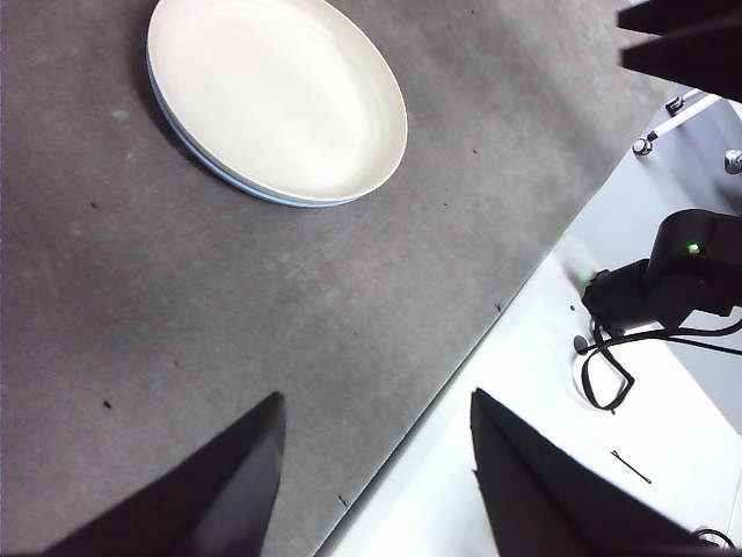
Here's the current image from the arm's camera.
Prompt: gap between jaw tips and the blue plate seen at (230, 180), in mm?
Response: 284

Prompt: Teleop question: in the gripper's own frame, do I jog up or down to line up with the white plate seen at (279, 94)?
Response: up

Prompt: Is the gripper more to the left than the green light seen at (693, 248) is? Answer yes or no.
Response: Yes

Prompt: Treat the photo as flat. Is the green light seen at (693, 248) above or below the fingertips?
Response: Above

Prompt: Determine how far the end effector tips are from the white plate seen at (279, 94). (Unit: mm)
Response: 359

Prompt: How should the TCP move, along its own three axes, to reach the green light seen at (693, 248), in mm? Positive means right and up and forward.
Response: 265, -62, 324

